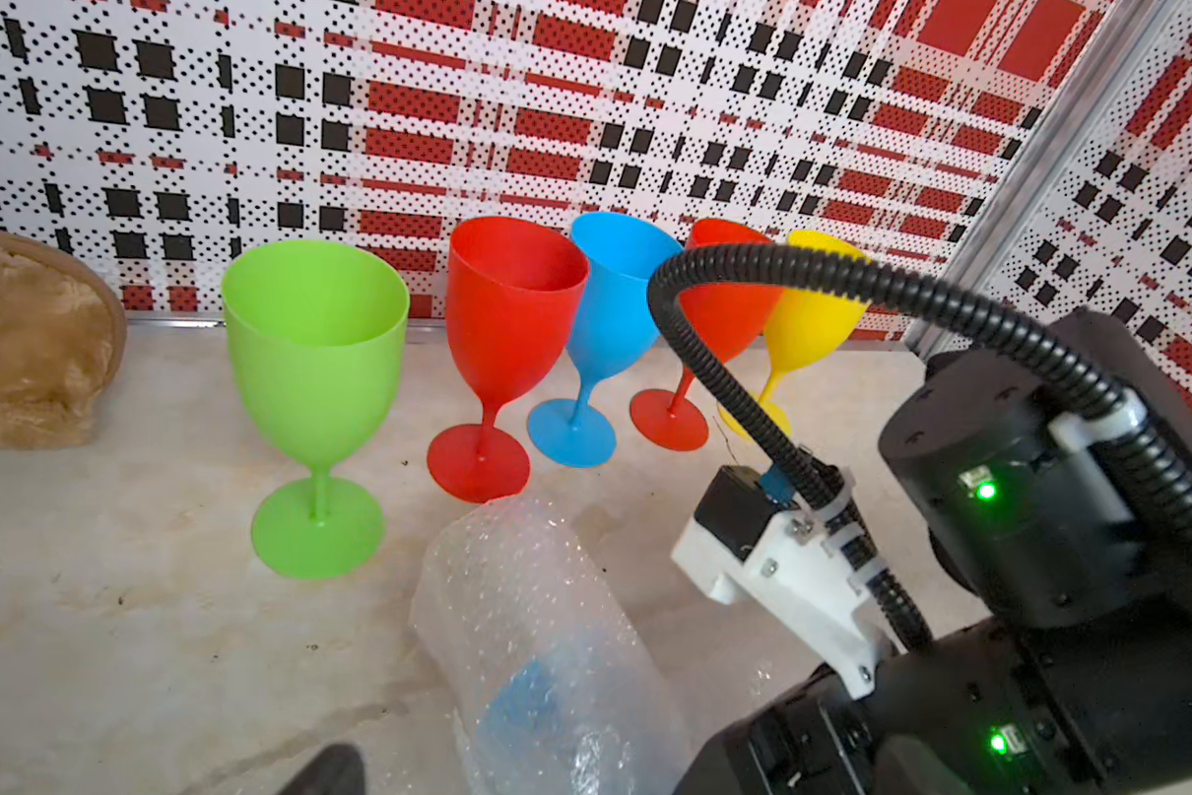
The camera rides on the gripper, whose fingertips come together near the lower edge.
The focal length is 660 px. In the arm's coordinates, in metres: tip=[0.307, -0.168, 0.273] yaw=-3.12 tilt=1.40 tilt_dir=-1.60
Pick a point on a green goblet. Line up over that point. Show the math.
Green goblet: at (313, 298)
Spot straight below the gripper: below the picture
Offset right in the picture ≈ -0.131 m
Offset up in the picture ≈ 0.264 m
Picture right, in the arm's axes = (cos(yaw), sin(yaw)) = (cos(-3.12), sin(-3.12)) = (-1.000, -0.022)
Picture up, in the arm's axes = (-sin(yaw), cos(yaw)) = (0.022, -1.000)
Move = offset right × picture right + offset up × picture up = -0.131 × (-1.000, -0.022) + 0.264 × (0.022, -1.000) = (0.137, -0.261) m
Target = tip + move = (0.307, -0.168) + (0.137, -0.261) = (0.444, -0.429) m
Distance to move = √(0.137² + (-0.261)²) = 0.295 m
Lined up before the move (within 0.02 m)? 0.295 ≥ 0.02, so no
